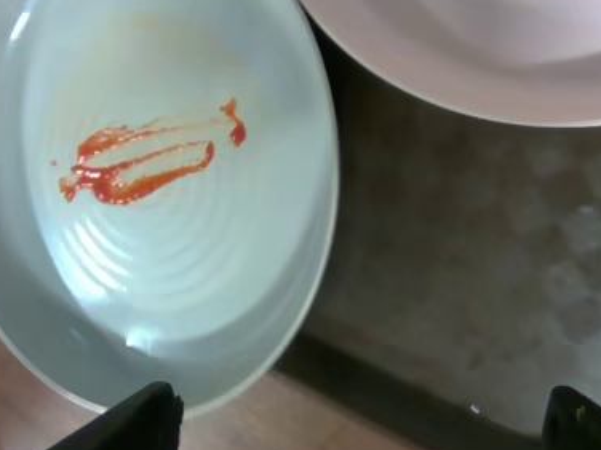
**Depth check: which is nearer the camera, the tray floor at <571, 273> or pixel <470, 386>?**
Of the tray floor at <571, 273> and pixel <470, 386>, nearest the camera position is the tray floor at <571, 273>.

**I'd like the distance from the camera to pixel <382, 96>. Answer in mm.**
The distance from the camera to pixel <382, 96> comes out to 166 millimetres.

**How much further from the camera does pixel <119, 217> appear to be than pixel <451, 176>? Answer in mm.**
The camera's distance to pixel <119, 217> is greater than its distance to pixel <451, 176> by 63 millimetres.

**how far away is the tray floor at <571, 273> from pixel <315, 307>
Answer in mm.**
Taking depth into account, pixel <315, 307> and the tray floor at <571, 273> are 91 millimetres apart.

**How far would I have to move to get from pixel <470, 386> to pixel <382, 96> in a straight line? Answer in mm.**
From pixel <470, 386> to pixel <382, 96> it is 102 millimetres.

